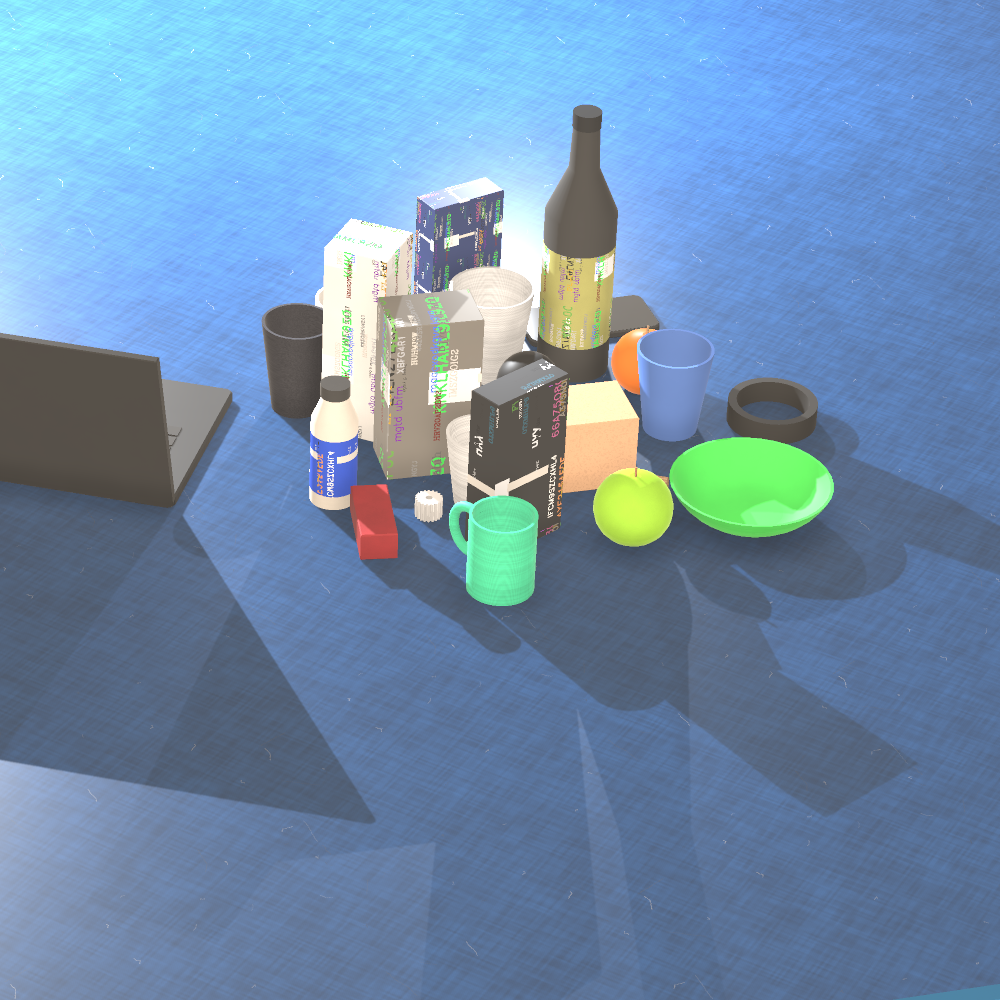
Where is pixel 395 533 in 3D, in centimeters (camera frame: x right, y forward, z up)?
(-10.2, 373.6, -3.3)

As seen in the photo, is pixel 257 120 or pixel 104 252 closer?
pixel 104 252

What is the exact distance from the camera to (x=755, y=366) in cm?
408.8

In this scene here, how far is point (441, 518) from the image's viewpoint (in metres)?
3.815

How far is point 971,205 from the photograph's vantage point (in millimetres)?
4412

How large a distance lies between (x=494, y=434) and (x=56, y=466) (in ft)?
1.485

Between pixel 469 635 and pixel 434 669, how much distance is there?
66 millimetres

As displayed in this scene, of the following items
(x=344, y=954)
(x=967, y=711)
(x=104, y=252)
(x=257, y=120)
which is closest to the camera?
(x=344, y=954)

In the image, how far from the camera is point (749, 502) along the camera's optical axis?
3.856 m

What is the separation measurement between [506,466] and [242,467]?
0.318 m

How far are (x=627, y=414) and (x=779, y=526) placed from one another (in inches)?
7.92

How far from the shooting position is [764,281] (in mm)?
4243

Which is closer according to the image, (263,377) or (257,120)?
(263,377)

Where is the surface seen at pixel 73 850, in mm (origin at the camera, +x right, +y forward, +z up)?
(-372, 3348, -306)

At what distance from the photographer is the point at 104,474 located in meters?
3.793

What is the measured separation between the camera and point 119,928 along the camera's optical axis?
10.701ft

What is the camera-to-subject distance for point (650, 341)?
395.2 cm

